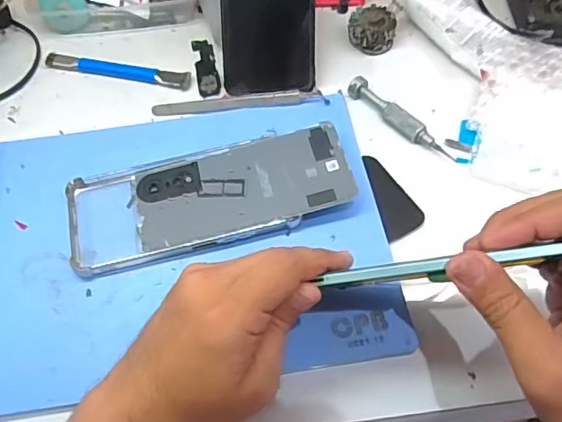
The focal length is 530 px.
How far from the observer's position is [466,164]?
42.5cm

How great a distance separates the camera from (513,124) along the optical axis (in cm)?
42.1

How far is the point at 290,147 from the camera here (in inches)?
15.98

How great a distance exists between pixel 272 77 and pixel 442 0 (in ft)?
0.54

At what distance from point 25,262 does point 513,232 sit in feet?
1.05

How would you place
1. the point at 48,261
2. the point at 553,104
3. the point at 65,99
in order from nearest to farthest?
1. the point at 48,261
2. the point at 553,104
3. the point at 65,99

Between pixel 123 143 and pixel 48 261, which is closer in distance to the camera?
pixel 48 261

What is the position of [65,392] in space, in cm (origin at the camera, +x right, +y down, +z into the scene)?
(-14.1, 11.8, 33.5)

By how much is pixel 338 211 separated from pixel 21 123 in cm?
28.8

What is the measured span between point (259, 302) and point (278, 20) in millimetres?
267

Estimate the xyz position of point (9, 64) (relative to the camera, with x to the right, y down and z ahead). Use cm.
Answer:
(-26.0, -14.0, 48.6)

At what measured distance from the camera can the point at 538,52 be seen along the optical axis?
44.7cm

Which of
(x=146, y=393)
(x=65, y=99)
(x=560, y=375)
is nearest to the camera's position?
(x=560, y=375)

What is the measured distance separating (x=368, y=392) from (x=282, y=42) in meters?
0.28

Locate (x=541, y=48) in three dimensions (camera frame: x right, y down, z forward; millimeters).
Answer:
(211, -133, 448)

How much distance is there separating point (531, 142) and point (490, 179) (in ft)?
0.13

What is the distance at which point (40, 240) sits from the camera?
0.39 metres

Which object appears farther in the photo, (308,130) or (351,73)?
(351,73)

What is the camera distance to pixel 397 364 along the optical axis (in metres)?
0.35

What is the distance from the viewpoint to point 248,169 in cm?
40.1

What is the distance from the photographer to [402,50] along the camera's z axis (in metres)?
0.49

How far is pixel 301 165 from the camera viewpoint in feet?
1.30

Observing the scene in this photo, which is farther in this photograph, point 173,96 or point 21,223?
point 173,96
